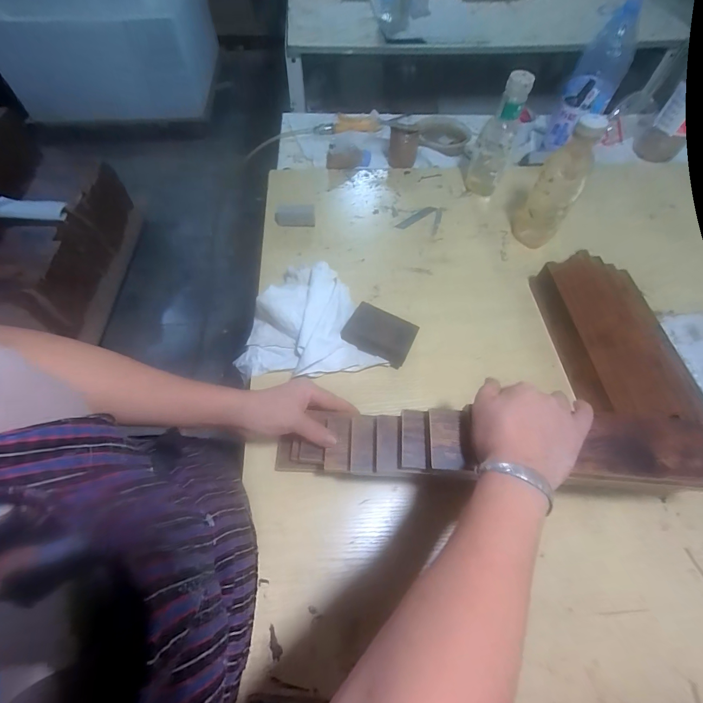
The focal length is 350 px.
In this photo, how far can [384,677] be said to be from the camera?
0.566 ft

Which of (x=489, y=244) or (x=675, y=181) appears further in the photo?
(x=675, y=181)

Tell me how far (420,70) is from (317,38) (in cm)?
38.7

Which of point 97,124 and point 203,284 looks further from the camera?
point 97,124

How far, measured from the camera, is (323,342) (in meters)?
0.50

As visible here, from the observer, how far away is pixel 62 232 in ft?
4.80

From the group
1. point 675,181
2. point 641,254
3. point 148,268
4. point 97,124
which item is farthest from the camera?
point 97,124

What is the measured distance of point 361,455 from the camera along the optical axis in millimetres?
384

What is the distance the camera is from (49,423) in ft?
0.66

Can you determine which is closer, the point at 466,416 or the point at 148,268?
the point at 466,416

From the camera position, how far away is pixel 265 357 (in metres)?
0.53

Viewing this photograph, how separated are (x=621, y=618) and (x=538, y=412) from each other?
0.924 feet

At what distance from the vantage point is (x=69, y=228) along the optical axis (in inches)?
57.98

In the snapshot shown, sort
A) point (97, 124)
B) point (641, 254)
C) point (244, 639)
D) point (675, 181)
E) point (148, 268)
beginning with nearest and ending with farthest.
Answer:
point (244, 639) < point (641, 254) < point (675, 181) < point (148, 268) < point (97, 124)

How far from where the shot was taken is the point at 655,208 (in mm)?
730

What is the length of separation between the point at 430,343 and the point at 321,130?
0.62 metres

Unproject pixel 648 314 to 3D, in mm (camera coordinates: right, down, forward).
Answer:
(433, -53, 511)

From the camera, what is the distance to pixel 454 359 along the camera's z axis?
1.777 ft

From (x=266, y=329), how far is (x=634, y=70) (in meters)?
1.67

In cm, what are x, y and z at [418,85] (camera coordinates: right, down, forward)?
(25.3, -100.7, 132.7)

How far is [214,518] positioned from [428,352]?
0.36 meters

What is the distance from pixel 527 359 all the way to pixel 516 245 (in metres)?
0.25

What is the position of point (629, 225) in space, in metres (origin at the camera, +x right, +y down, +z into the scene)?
(0.542, -0.246, 0.683)
